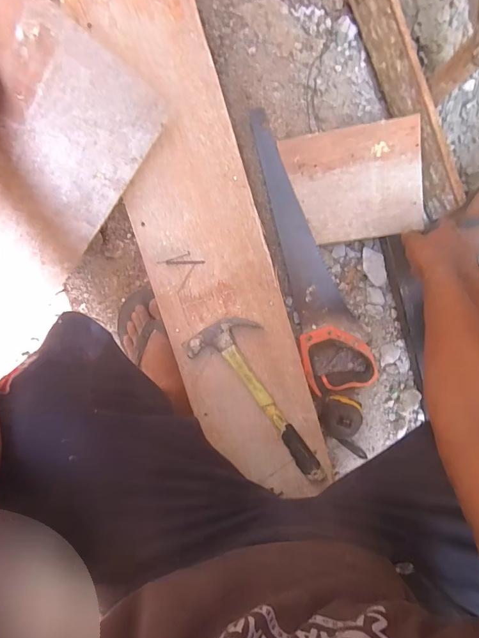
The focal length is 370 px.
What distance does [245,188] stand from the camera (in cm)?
53.0

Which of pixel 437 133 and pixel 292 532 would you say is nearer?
pixel 292 532

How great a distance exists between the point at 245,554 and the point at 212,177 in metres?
0.457

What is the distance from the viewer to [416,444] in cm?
49.3

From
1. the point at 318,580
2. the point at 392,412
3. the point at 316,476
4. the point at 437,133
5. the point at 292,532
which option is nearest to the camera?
the point at 318,580

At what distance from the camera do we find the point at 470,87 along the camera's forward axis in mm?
642

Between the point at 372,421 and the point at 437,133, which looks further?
the point at 372,421

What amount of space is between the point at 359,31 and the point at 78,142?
21.04 inches

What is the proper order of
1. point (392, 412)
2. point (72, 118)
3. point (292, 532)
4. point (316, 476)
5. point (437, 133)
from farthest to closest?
1. point (392, 412)
2. point (437, 133)
3. point (316, 476)
4. point (72, 118)
5. point (292, 532)

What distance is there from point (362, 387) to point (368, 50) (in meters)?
0.596

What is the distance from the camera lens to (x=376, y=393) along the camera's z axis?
71.8cm

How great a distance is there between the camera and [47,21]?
360mm

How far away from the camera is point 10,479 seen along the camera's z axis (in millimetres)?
239

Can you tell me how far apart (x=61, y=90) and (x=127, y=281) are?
328 mm

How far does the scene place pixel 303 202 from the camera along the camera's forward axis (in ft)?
2.141

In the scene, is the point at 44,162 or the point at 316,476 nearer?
the point at 44,162

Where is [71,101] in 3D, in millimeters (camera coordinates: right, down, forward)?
(-180, -231, 407)

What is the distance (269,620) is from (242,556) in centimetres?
8.2

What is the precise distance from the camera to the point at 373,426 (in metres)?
0.728

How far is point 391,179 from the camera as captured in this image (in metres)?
0.626

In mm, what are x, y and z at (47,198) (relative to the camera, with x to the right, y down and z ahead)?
(-243, -150, 474)

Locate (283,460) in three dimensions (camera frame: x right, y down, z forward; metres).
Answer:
(0.067, 0.215, 0.552)

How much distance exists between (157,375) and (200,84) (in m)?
0.440
